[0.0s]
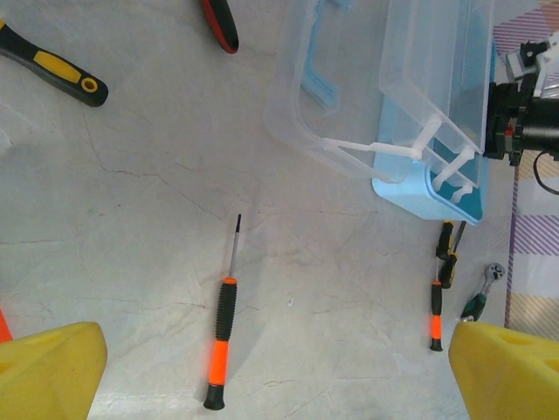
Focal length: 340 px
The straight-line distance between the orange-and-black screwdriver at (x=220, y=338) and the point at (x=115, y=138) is 15.9 cm.
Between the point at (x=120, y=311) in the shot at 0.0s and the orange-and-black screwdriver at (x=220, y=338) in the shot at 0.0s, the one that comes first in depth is the point at (x=120, y=311) in the shot at 0.0s.
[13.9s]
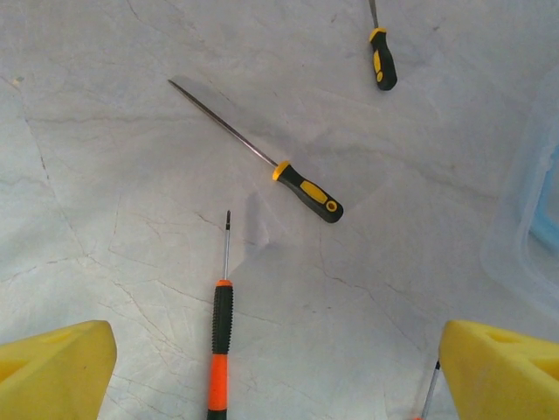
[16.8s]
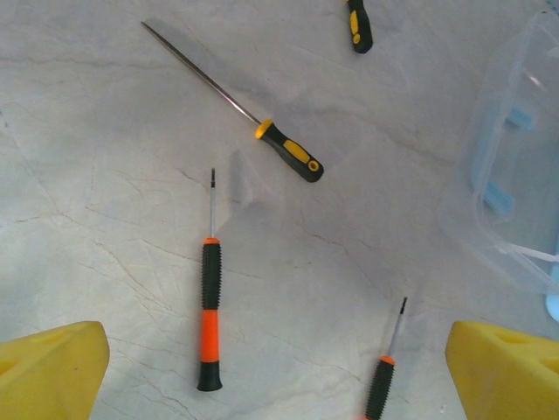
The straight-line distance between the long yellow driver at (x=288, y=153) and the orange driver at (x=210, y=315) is 12.8 cm.
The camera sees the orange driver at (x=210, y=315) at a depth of 21.9 cm.
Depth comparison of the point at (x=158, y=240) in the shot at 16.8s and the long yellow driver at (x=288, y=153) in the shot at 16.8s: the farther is the long yellow driver at (x=288, y=153) in the shot at 16.8s.
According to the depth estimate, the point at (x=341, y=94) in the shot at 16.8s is 30.3 cm from the camera.
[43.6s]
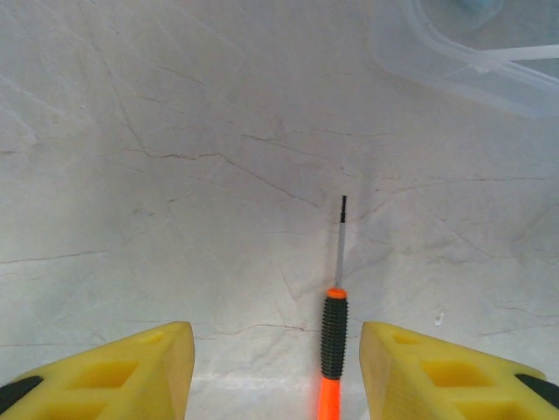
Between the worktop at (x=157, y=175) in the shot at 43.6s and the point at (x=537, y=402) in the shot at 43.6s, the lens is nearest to the point at (x=537, y=402) in the shot at 43.6s.
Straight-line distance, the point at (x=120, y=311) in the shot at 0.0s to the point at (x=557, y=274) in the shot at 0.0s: 82.5 cm.
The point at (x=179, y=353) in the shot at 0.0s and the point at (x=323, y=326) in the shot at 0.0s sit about 15.1 cm from each other.
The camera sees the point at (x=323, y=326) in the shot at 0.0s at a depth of 34.0 cm.
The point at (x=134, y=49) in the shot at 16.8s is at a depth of 24.1 cm.
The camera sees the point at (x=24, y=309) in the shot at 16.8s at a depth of 19.1 cm.
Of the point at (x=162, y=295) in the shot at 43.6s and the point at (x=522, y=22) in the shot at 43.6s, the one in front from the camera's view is the point at (x=162, y=295) in the shot at 43.6s.
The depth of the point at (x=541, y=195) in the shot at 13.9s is 31.4 cm.
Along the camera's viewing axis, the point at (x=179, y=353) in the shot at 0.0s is 24.4 cm out.
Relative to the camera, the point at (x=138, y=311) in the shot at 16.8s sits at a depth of 21.3 cm.
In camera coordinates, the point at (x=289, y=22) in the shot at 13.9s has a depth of 31.4 cm.
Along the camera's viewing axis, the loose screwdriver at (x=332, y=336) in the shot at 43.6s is 17.8 cm out.
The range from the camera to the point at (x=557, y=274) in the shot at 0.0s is 69.0 cm.
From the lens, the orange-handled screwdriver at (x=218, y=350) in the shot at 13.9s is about 21.6 cm away.
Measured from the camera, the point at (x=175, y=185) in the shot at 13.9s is 25.0 cm away.
